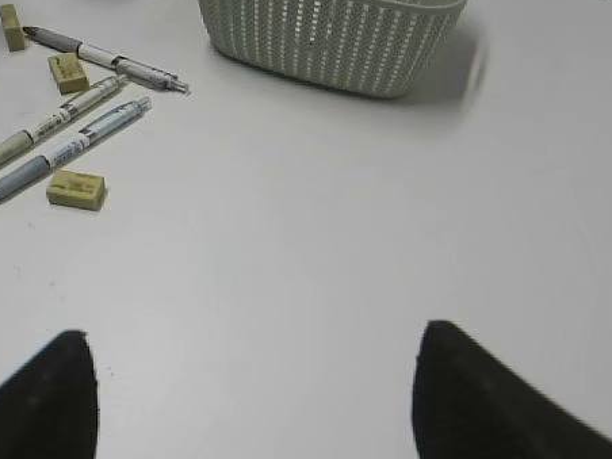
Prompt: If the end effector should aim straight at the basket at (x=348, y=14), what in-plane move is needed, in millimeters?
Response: 68 millimetres to the right / 24 millimetres up

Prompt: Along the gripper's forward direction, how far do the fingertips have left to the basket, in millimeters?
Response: Approx. 374 millimetres

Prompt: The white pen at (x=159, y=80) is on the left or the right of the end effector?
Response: Left

